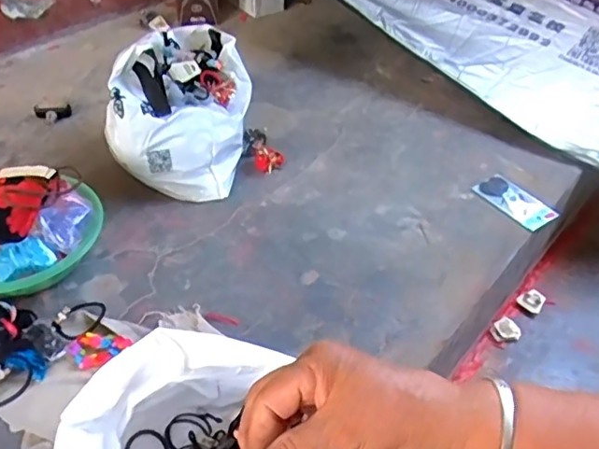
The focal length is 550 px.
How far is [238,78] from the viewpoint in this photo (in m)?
1.061

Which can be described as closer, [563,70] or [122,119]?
[122,119]

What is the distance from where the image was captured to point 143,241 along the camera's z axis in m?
0.899

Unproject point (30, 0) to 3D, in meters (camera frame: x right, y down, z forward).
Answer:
(-0.649, -0.541, 1.344)

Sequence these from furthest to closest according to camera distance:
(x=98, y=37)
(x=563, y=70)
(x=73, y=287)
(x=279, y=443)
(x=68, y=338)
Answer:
(x=98, y=37), (x=563, y=70), (x=73, y=287), (x=68, y=338), (x=279, y=443)

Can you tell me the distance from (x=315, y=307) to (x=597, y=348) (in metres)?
0.556

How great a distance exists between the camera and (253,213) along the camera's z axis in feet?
3.124

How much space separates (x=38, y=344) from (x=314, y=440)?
1.787ft

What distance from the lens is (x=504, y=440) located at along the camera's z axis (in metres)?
0.285

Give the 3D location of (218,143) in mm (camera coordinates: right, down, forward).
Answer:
(-143, -143, 979)

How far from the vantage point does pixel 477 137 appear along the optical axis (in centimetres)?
114.5

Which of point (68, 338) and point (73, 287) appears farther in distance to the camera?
point (73, 287)

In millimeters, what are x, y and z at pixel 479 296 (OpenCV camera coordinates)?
(273, 109, 838)

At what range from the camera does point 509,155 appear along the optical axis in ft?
3.544

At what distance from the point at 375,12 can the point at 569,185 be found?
1.954 feet

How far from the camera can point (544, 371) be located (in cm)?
96.4

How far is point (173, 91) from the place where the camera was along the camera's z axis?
99.5cm

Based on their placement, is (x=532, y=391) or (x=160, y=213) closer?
(x=532, y=391)

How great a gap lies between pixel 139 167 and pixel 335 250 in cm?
36.0

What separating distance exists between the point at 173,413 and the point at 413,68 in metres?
1.028

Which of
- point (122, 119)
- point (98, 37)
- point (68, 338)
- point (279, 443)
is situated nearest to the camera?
point (279, 443)

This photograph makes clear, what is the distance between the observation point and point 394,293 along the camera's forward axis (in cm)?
82.5

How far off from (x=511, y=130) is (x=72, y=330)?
0.904 meters
